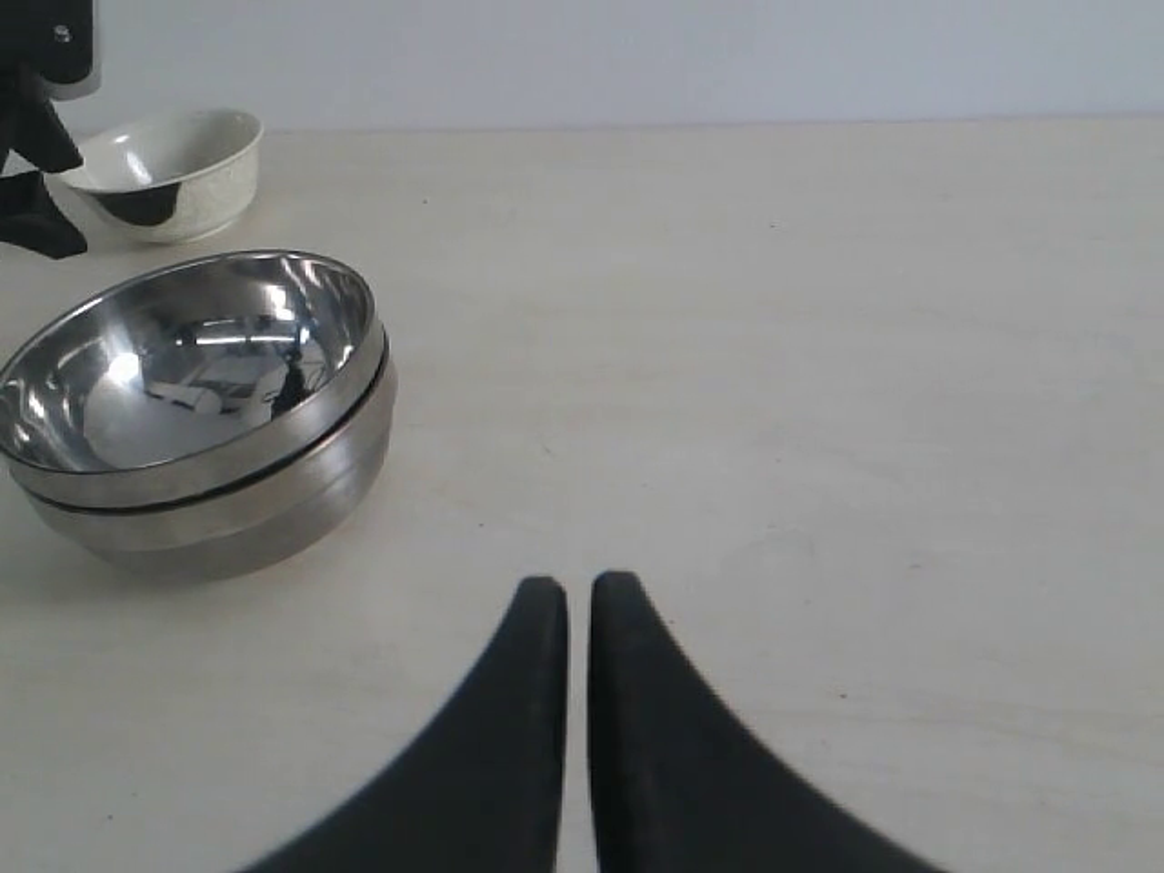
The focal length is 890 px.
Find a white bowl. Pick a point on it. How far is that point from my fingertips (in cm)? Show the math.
Where the fingertips would meet: pixel (575, 638), depth ≈ 12.0 cm
White bowl: pixel (184, 155), depth ≈ 59.2 cm
Ahead = object depth - fingertip depth = 59.2 - 12.0 = 47.2 cm
Right of the fingertips ≈ -25.8 cm
Down from the fingertips ≈ -19.2 cm
Straight-line distance = √(ahead² + right² + down²) = √(47.2² + (-25.8)² + (-19.2)²) = 57.1 cm
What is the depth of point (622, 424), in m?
0.401
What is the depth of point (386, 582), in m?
0.341
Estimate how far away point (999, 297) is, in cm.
45.0
